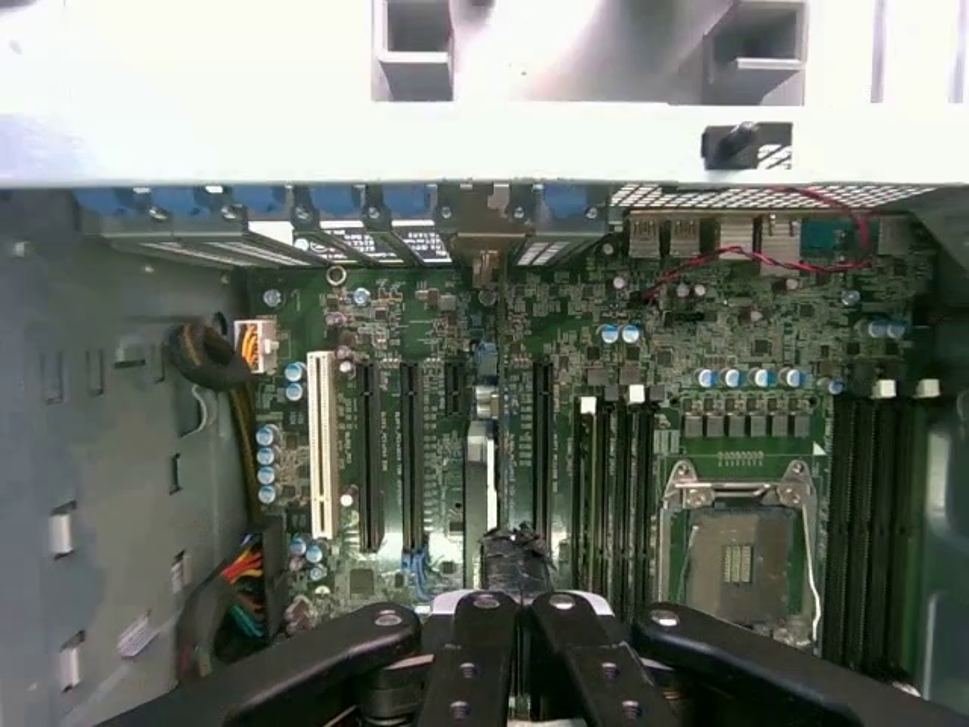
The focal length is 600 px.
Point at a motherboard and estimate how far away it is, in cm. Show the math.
Pixel: (647, 438)
Endpoints: (259, 424), (886, 434)
Size in pixels = sqrt((886 - 259)^2 + (434 - 424)^2) = 627 px
True size: about 29.8 cm
Depth = focal length * true size / size in pixels = 600 * 29.8 / 627 = 28.5 cm
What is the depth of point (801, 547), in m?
0.286
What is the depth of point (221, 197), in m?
0.165
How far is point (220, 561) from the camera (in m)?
0.260
